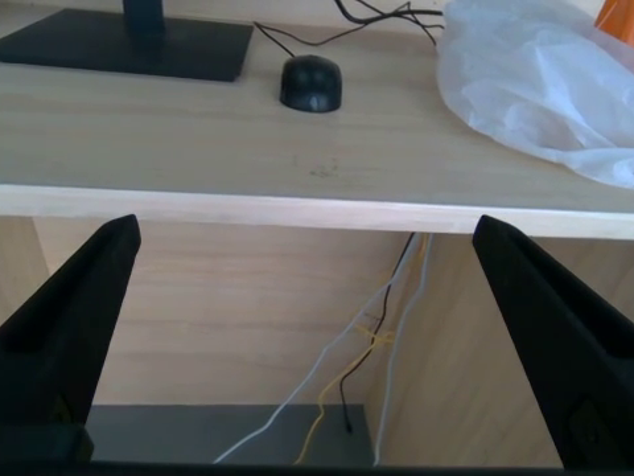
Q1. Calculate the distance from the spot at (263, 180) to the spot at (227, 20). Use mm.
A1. About 412 mm.

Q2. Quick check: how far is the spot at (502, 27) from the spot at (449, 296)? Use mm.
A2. About 490 mm.

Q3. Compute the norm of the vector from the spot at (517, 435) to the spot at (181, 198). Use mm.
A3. About 558 mm.

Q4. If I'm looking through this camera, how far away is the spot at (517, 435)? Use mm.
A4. About 577 mm.

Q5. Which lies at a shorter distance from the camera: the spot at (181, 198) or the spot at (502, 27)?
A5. The spot at (181, 198).

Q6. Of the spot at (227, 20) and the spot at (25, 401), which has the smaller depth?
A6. The spot at (25, 401).

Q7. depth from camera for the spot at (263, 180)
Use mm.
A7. About 247 mm.

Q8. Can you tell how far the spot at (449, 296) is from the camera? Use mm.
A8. About 726 mm.

